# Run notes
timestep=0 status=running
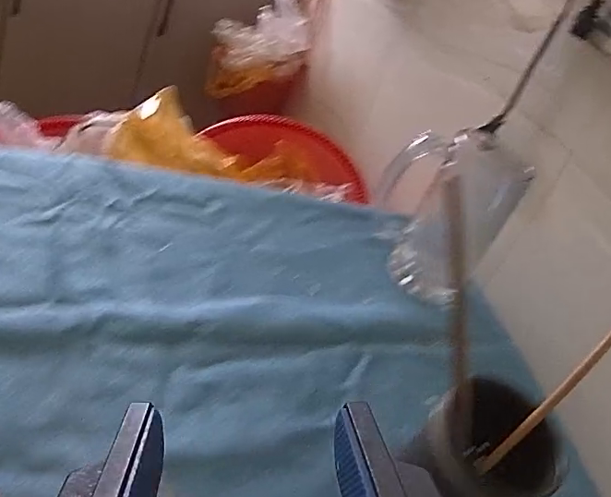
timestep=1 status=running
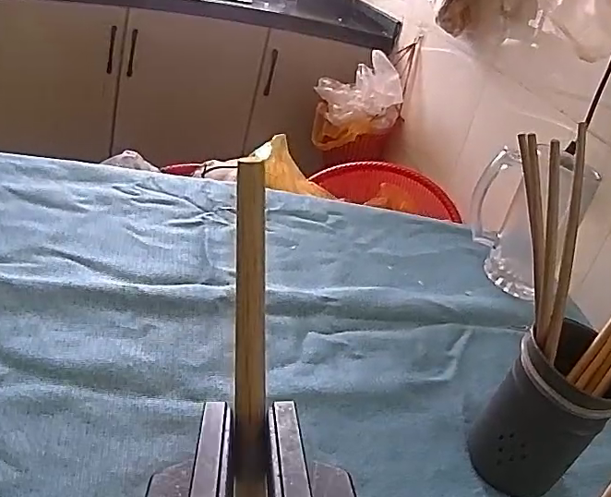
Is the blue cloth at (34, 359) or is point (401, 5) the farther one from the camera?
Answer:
Point (401, 5).
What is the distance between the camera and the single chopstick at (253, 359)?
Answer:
Roughly 0.111 meters.
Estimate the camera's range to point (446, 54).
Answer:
Roughly 1.187 meters.
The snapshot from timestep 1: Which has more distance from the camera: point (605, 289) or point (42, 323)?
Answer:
Point (605, 289).
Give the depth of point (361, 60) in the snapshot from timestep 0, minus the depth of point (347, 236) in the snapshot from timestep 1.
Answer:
0.479 meters.
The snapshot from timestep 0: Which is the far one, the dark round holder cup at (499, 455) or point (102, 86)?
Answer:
Point (102, 86).
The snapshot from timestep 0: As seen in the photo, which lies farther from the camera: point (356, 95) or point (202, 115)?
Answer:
Point (202, 115).
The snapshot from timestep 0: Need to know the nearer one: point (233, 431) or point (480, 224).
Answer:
Point (233, 431).
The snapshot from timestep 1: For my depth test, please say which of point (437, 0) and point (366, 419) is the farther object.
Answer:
Point (437, 0).
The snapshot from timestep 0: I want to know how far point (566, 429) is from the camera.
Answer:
Roughly 0.582 meters.
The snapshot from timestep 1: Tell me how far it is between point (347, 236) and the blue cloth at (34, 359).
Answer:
Roughly 0.345 meters.
